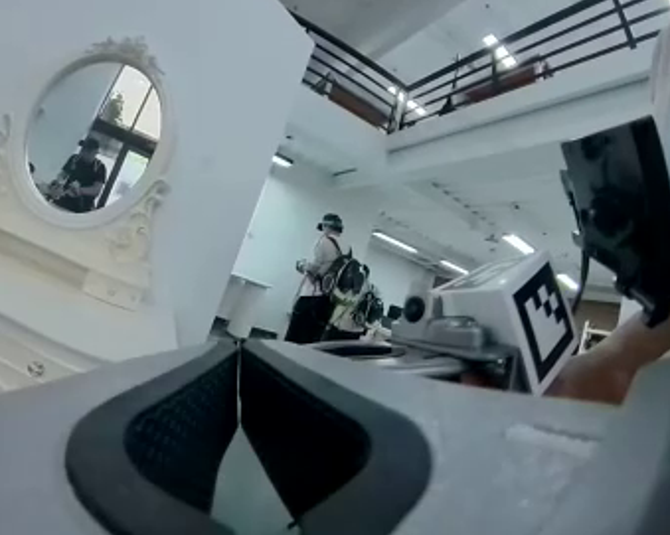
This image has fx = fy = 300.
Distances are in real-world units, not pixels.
How far from the point at (x=455, y=115) is the point at (x=469, y=222)? Roughly is fine. Tell me briefly.
Answer:
Approximately 2.2 m.
From this vantage point, how far off is the point at (x=315, y=212)? Roughly is fine. Tell me briefly.
Answer:
Around 4.5 m.
How far from the camera would you say the point at (x=242, y=14) is? Roughly is fine. Tell me briefly.
Answer:
0.9 m from the camera.
